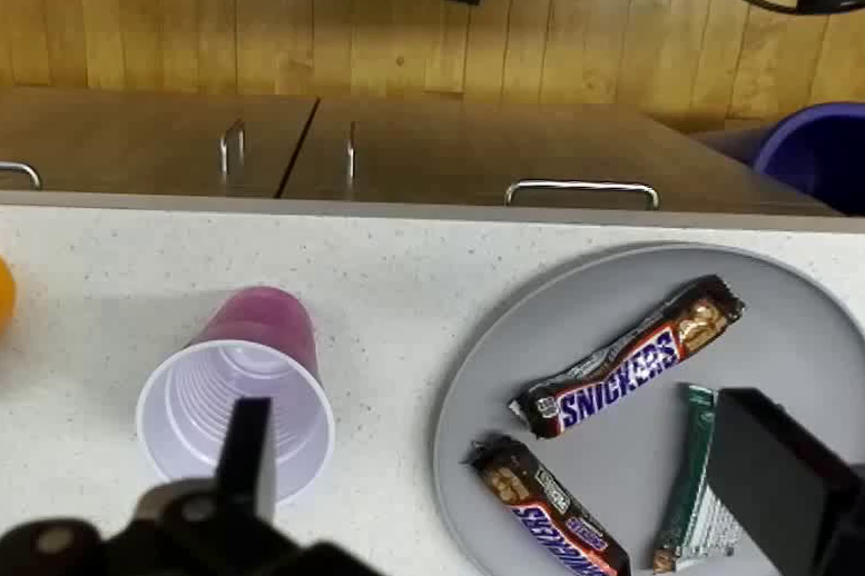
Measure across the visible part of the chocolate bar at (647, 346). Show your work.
Physical size: about 13.2 cm
Endpoints: (525, 423), (732, 293)
Apparent size = sqrt((732 - 525)^2 + (423 - 293)^2) = 244 px
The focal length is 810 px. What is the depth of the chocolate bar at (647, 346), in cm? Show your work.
Distance from the camera = focal length * physical size / apparent size = 810 * 13.2 / 244 = 43.8 cm
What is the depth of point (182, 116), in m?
0.98
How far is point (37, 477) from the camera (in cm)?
52.9
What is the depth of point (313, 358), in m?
0.42
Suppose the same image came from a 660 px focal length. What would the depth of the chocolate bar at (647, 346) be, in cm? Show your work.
Distance from the camera = focal length * physical size / apparent size = 660 * 13.2 / 244 = 35.7 cm
